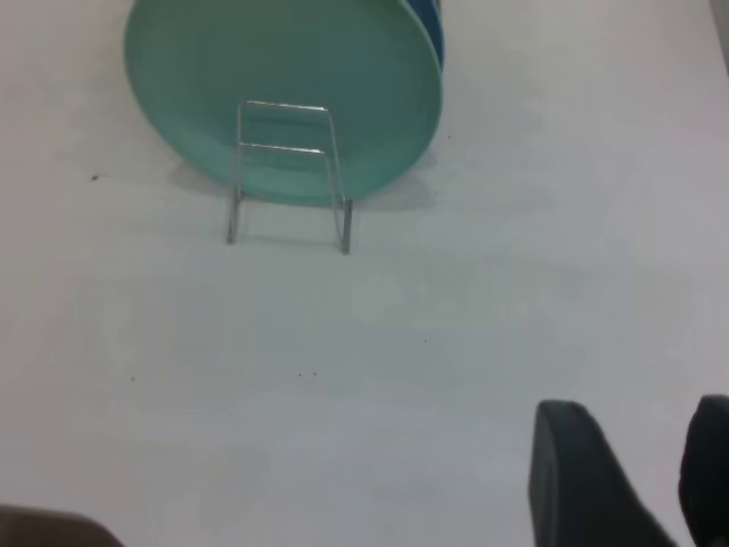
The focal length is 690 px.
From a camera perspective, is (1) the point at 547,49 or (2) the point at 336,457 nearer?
(2) the point at 336,457

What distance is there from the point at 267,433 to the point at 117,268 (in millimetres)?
164

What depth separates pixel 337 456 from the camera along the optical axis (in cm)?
42.7

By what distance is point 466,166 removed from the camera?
55.0 cm

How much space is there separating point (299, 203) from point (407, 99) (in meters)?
0.115

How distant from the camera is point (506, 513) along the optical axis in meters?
0.414

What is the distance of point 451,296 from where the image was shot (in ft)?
1.603

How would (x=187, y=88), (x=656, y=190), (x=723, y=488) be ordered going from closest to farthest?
(x=723, y=488) < (x=187, y=88) < (x=656, y=190)

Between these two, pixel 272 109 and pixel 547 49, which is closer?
pixel 272 109

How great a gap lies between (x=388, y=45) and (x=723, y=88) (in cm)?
34.0

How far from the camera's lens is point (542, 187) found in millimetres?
542

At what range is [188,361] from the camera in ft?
1.497

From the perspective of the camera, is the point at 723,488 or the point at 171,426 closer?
the point at 723,488

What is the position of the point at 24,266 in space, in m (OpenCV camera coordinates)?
(-0.234, -0.009, 0.490)

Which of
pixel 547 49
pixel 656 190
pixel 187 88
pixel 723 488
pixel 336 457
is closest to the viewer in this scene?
pixel 723 488

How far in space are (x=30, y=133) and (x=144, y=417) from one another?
26.4cm

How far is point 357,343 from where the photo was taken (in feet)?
1.533

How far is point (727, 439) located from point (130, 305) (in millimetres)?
422

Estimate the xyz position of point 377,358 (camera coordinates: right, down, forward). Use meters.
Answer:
(0.013, 0.053, 0.462)

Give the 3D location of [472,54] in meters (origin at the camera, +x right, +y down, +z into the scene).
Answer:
(0.100, -0.199, 0.617)

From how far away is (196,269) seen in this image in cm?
49.3

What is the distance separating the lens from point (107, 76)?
1.925ft

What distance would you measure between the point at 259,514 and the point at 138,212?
24.1cm
